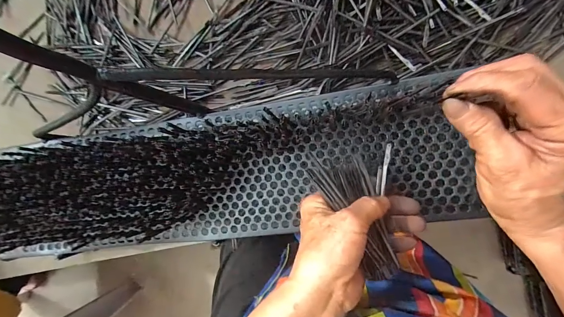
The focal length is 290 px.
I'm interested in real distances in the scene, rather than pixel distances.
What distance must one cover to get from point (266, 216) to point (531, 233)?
0.222 meters

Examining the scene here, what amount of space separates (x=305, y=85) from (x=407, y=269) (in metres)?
0.279

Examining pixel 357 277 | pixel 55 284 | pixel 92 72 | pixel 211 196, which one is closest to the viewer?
pixel 92 72

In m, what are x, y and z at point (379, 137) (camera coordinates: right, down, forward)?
(0.100, -0.021, 0.307)

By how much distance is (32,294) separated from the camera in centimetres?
105.7

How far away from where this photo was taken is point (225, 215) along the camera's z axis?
1.089ft

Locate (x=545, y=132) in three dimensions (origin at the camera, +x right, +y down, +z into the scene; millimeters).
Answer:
(156, -15, 181)

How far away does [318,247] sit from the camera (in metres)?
0.226

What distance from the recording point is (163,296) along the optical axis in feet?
3.206

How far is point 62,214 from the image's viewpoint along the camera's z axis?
0.304 m

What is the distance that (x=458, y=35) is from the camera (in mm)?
355

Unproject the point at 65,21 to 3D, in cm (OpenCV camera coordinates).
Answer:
(-32.1, -20.3, 43.1)

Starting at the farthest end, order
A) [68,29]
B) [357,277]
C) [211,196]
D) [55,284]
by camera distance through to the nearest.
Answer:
[55,284], [68,29], [211,196], [357,277]

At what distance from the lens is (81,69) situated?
161 mm

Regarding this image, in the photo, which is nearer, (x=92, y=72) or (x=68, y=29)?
(x=92, y=72)

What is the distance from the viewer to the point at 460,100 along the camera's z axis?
7.95 inches

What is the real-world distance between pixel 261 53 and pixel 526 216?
330 mm

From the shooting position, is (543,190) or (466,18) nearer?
(543,190)

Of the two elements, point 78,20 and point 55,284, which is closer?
point 78,20

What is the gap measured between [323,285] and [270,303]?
47mm

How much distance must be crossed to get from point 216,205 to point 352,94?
0.627 ft

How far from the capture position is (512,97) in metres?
0.180

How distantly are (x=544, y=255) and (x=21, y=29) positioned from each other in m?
0.694
